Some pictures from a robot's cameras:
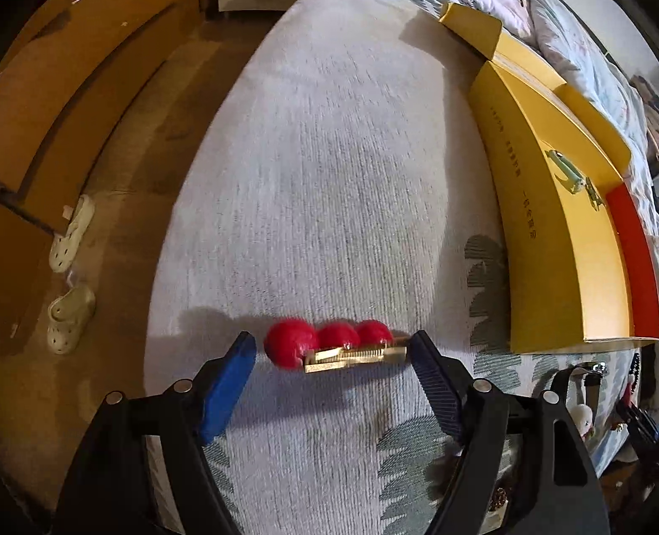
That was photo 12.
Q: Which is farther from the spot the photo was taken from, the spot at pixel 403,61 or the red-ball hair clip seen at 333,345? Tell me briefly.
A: The spot at pixel 403,61, it's more distant.
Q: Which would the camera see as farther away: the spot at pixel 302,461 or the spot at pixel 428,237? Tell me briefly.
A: It's the spot at pixel 428,237.
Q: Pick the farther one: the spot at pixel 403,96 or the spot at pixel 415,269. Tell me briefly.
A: That would be the spot at pixel 403,96.
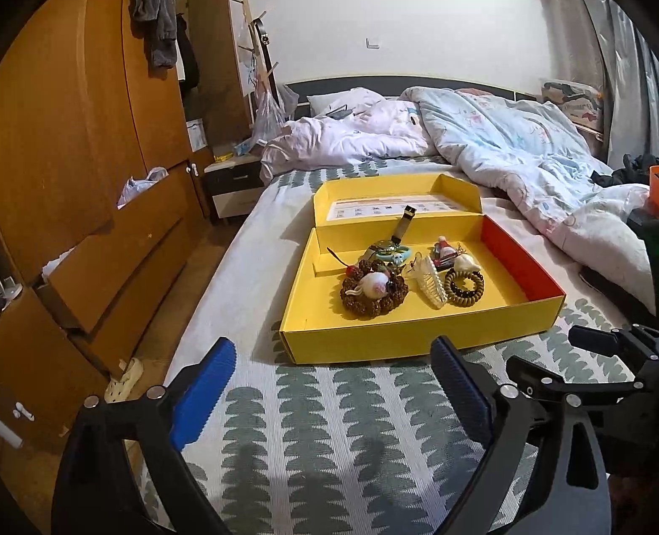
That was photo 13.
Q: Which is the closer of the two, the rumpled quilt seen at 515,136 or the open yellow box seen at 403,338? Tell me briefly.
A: The open yellow box.
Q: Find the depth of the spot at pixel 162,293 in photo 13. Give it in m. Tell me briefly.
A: 0.974 metres from the camera.
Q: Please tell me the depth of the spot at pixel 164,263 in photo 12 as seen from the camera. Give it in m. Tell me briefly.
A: Somewhere near 0.136 metres.
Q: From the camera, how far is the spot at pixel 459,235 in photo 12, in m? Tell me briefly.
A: Around 0.137 metres.
